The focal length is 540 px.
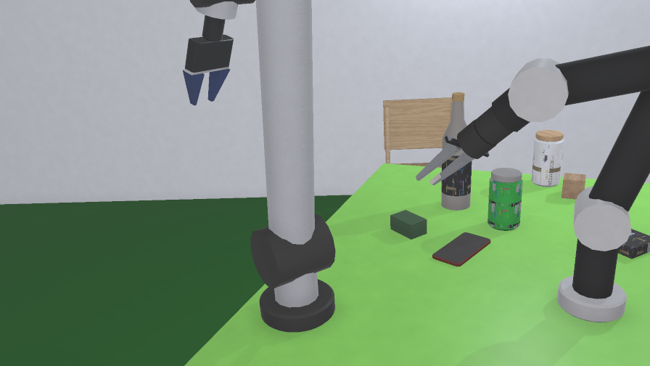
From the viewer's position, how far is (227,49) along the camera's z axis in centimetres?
116.0

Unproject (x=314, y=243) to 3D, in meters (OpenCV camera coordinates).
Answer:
(-0.018, 0.106, 0.940)

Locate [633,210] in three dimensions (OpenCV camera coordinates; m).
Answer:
(0.770, 0.070, 1.342)

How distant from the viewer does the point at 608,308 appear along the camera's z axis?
91.7 centimetres

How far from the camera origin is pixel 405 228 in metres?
1.280

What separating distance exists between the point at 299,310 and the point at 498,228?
571 millimetres

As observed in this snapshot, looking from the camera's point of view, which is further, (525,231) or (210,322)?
(210,322)

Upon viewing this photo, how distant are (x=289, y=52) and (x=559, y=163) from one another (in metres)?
1.016

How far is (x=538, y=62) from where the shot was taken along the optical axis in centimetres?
83.6

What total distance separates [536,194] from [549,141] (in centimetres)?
15.0

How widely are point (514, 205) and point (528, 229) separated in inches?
2.97

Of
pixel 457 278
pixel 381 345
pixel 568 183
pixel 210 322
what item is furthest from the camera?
pixel 210 322

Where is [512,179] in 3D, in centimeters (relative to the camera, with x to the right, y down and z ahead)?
(43.0, -0.9, 123.4)

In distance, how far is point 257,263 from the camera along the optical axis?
979 millimetres

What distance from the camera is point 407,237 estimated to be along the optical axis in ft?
4.203

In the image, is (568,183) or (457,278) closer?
(457,278)

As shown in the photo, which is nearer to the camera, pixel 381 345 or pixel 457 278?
pixel 381 345

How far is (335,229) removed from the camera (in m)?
1.351

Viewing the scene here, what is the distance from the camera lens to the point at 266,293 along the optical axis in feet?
3.352

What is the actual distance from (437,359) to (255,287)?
2121mm

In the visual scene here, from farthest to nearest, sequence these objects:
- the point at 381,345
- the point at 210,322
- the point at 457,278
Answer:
the point at 210,322 → the point at 457,278 → the point at 381,345

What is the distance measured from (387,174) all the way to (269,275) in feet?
2.743

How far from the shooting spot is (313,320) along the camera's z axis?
3.135 feet
